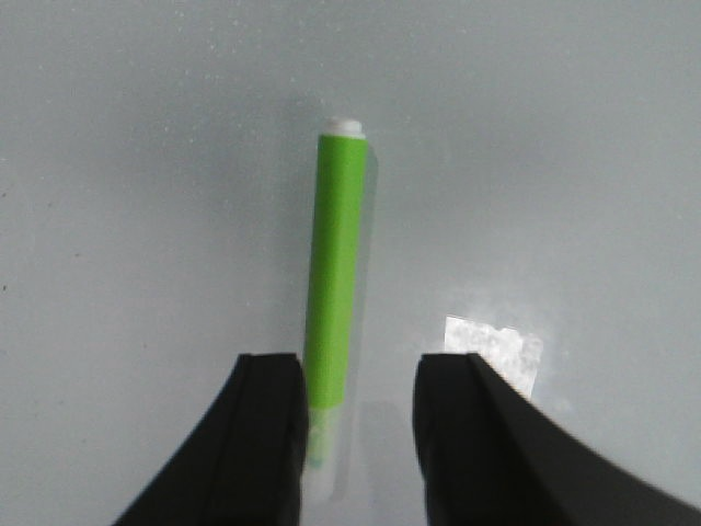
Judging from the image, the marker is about 128 millimetres long.
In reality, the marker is 15 millimetres wide.
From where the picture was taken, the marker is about 170 millimetres away.
